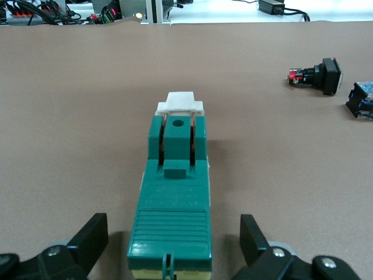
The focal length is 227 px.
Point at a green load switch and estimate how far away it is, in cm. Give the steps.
Pixel: (174, 204)
Edges: (141, 185), (209, 185)
Apparent size = 209 - 141 = 68 px
Real size: about 4.3 cm
Depth = focal length * real size / apparent size = 227 * 4.3 / 68 = 14.4 cm
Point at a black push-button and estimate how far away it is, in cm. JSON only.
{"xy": [317, 76], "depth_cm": 30.3}
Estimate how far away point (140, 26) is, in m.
0.586
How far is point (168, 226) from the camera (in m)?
0.123
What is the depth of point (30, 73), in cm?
35.7
